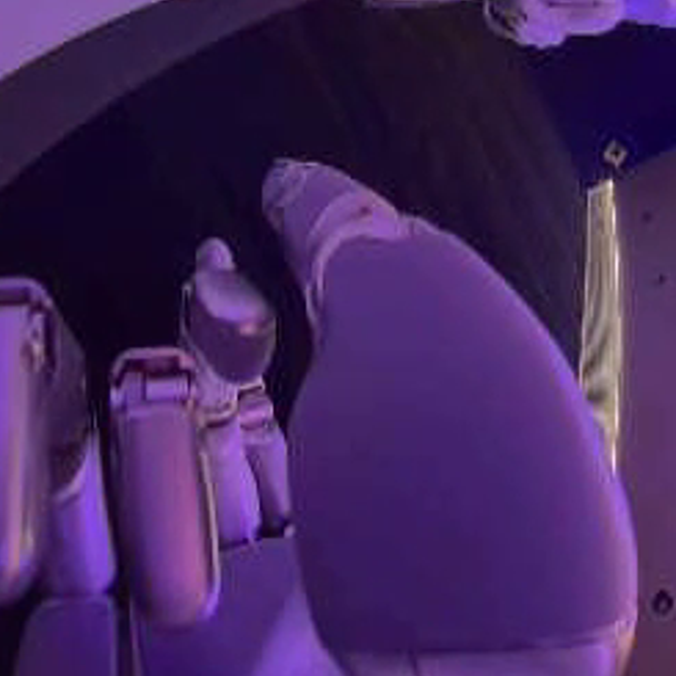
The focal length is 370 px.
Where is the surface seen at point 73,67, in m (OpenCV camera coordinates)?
(-0.201, -0.164, 0.207)

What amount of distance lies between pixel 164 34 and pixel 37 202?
16.7 centimetres

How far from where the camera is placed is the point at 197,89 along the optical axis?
1.129 ft

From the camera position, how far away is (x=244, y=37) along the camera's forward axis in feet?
1.258

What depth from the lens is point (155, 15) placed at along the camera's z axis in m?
0.245

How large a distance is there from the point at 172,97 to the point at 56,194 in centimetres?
14.4

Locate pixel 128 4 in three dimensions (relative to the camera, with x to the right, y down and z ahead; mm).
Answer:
(-141, -181, 185)

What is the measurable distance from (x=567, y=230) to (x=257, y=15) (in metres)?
2.191

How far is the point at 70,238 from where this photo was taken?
25.7cm

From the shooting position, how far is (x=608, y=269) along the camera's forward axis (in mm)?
2126

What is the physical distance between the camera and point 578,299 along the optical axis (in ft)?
6.861

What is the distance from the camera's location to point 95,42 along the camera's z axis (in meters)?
0.211

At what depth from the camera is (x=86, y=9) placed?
0.518ft

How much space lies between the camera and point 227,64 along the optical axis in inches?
14.56

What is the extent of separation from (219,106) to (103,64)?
149 millimetres

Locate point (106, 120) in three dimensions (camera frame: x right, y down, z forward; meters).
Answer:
(-0.210, -0.158, 0.272)
